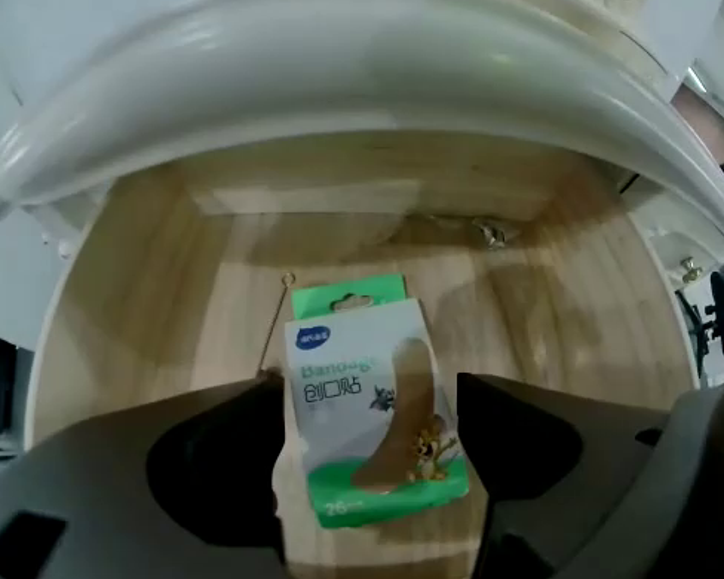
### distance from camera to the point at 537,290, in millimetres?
162 millimetres.

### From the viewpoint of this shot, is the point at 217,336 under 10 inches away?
Yep.

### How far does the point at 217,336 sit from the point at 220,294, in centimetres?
3.5 centimetres.

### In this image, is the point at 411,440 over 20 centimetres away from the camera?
Nope.

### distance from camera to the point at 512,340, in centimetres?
15.3 centimetres.

